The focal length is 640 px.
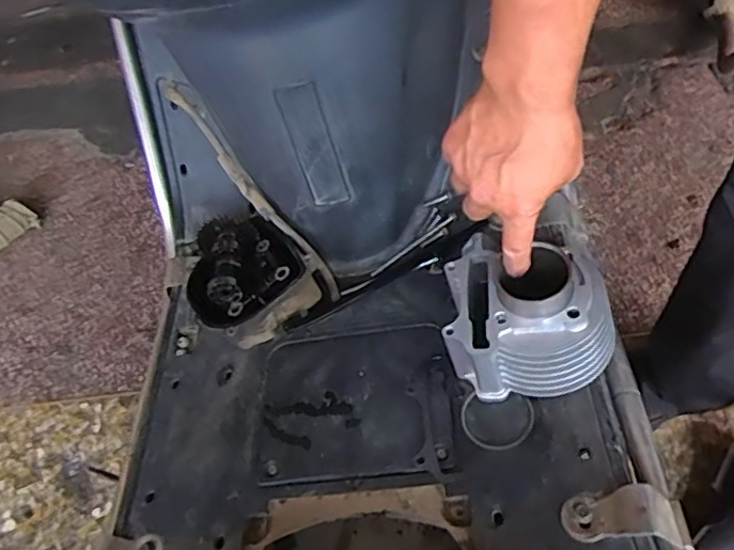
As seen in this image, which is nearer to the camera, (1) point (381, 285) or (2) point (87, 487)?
(1) point (381, 285)

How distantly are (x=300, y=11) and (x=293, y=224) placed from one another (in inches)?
8.41

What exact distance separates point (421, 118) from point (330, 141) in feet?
0.326

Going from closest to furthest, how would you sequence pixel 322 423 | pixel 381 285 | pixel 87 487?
pixel 322 423
pixel 381 285
pixel 87 487

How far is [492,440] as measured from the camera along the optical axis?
0.511 metres

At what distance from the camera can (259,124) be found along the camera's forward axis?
55.9 cm

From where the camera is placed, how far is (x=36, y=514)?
0.797 m

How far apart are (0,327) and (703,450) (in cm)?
96.4

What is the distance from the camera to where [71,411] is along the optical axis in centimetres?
86.4

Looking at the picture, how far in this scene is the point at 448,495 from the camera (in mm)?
495

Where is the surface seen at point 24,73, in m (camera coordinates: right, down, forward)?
(-0.636, -0.375, 1.192)

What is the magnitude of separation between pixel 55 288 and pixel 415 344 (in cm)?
64.2

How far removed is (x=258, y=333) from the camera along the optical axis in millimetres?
578

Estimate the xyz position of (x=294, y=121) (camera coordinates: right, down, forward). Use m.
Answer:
(-0.062, -0.132, 0.547)

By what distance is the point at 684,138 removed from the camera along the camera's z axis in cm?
103.1

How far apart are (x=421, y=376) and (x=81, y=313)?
1.977 ft

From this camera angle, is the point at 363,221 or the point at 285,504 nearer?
the point at 285,504

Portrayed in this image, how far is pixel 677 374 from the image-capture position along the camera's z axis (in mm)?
656

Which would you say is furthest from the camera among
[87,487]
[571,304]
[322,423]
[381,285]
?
[87,487]

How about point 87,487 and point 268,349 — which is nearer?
point 268,349

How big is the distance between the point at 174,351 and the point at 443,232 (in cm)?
29.3

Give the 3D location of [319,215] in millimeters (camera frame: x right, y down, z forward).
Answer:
(-44, -57, 604)

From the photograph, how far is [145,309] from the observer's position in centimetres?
93.7
